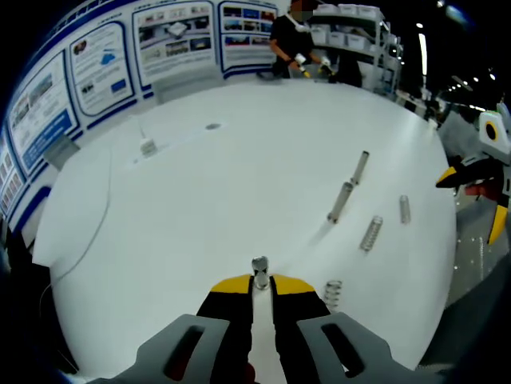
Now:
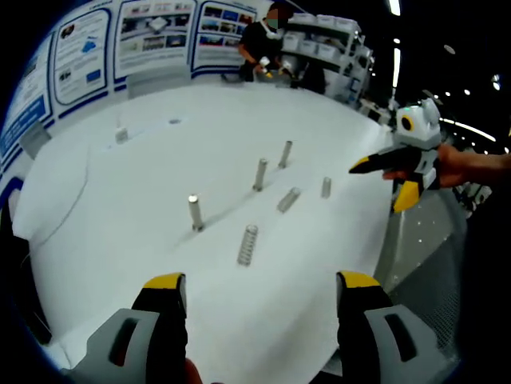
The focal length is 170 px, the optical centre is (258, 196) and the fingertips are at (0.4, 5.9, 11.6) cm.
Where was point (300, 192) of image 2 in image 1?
[382, 220]
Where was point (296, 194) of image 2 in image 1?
[378, 224]
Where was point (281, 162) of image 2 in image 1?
[353, 179]
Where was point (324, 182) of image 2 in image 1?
[400, 201]
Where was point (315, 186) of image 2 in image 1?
[392, 207]
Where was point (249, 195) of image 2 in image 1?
[324, 229]
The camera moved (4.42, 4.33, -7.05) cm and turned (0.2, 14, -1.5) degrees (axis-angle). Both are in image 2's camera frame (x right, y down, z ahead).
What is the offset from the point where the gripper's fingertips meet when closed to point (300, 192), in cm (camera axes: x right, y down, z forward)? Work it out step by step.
Match in image 1: (382, 220)
Lens distortion: too large to triangulate
Depth ≈ 29.8 cm
Right of the camera = (x - centre x) × depth / focal length = (300 - 258) × 29.8 / 170 = 7.4 cm
Down from the camera = (y - centre y) × depth / focal length = (192 - 196) × 29.8 / 170 = -0.7 cm
Offset = (right, down, depth) - fingertips = (7.4, -0.7, 29.8) - (0.4, 5.9, 11.6) = (7.0, -6.6, 18.2) cm
Between the fingers? no
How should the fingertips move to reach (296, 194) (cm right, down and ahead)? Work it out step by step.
Match in image 1: (378, 224)
Lens distortion: too large to triangulate
Depth ≈ 28.3 cm
Right of the camera ≈ 6.5 cm
Down from the camera ≈ -0.2 cm
Offset = (right, down, depth) - fingertips = (6.5, -0.2, 28.3) - (0.4, 5.9, 11.6) = (6.1, -6.1, 16.7) cm
Between the fingers? no
